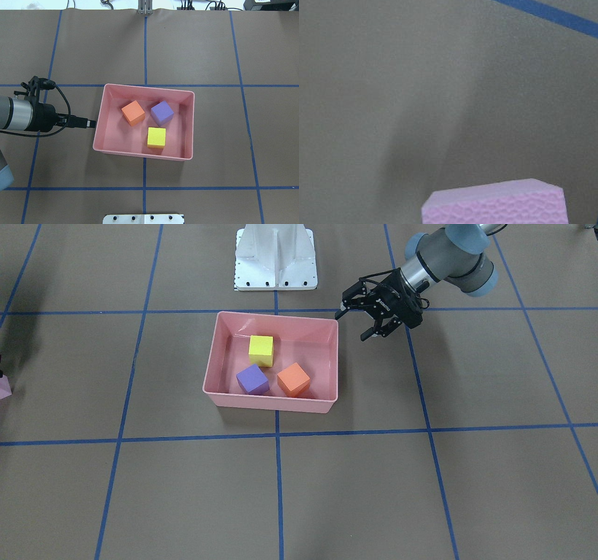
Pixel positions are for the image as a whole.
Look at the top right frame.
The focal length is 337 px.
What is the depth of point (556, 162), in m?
0.21
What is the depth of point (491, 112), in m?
0.21
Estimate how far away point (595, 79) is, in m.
0.22
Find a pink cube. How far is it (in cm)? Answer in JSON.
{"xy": [497, 223], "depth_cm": 14.1}
